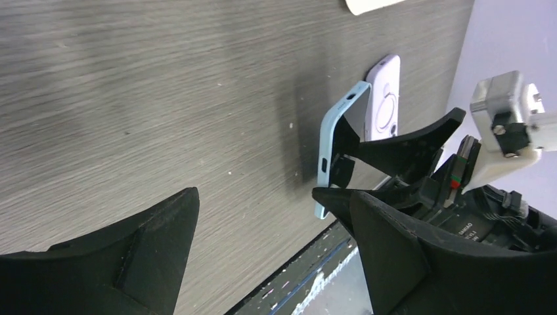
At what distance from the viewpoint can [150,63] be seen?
0.568 feet

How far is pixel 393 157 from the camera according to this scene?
0.299m

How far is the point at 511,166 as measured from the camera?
0.185 metres

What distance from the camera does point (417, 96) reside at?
0.502m

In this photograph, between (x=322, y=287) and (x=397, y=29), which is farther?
(x=322, y=287)

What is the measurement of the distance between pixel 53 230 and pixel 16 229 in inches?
0.66

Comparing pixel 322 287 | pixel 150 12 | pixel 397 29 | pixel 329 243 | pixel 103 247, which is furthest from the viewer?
pixel 322 287

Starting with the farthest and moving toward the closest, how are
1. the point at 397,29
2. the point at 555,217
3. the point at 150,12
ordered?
1. the point at 555,217
2. the point at 397,29
3. the point at 150,12

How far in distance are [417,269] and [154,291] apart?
0.276 ft

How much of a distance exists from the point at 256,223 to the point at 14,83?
0.223 meters

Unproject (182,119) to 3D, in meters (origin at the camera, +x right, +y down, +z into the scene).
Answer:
(-0.068, -0.027, 0.201)

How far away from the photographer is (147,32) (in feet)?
0.546

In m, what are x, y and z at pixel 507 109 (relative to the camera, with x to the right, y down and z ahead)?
(0.140, -0.030, 0.171)

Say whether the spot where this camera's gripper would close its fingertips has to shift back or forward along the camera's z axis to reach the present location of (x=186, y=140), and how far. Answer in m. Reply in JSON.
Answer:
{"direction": "forward", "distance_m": 0.060}

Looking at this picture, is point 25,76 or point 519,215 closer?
point 25,76

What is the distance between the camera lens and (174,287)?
0.376 ft

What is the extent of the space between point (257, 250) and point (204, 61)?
213 millimetres

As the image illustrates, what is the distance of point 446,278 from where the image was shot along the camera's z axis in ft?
0.211

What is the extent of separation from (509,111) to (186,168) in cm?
22.0

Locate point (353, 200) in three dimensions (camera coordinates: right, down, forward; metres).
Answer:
(0.038, 0.021, 0.143)

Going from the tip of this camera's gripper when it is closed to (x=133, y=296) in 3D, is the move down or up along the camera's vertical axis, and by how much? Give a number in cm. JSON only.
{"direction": "down", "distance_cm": 2.2}

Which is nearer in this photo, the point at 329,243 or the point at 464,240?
the point at 464,240

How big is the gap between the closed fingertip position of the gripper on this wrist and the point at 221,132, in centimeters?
9.8

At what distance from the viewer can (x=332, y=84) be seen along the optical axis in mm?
312

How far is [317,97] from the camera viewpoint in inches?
11.85

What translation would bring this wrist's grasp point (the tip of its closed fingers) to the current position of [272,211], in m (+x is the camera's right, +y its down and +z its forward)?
(-0.004, 0.041, 0.165)

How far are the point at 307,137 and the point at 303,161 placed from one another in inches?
1.10
